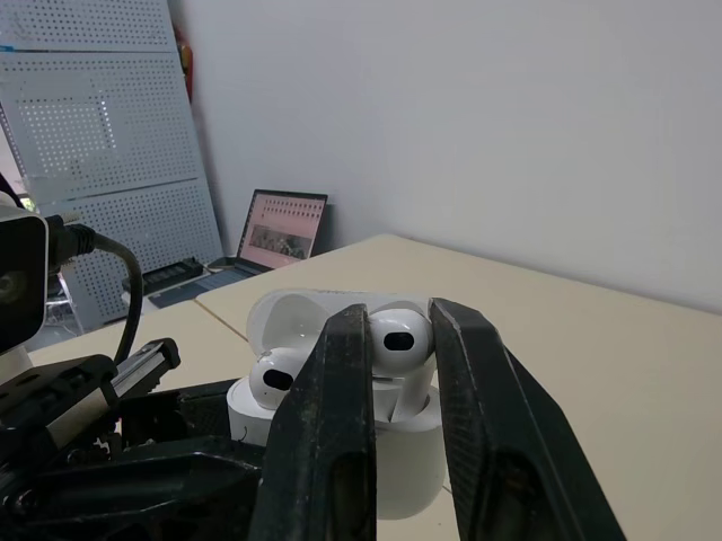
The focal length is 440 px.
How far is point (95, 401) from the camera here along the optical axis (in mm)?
132

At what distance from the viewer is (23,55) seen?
3.327 ft

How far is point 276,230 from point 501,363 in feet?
3.704

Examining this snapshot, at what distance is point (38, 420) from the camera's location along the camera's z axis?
0.113m

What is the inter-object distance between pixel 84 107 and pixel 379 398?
51.80 inches

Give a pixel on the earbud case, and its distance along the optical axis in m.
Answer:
[397,452], 0.103 m

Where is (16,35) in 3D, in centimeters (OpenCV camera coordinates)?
(-79.6, -54.7, 99.9)

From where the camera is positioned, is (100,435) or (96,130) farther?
(96,130)

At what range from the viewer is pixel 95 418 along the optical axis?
13.1 cm

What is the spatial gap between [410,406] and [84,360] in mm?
108

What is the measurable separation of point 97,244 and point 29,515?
0.101 meters

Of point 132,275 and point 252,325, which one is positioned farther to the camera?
point 132,275

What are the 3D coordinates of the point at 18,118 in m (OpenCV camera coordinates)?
(-0.823, -0.370, 1.037)

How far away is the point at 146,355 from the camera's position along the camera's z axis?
0.529 feet

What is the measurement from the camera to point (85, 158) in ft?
3.726

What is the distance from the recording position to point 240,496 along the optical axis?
0.093 metres

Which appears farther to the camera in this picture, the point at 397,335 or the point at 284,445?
the point at 397,335

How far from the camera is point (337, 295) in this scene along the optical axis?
0.117 m
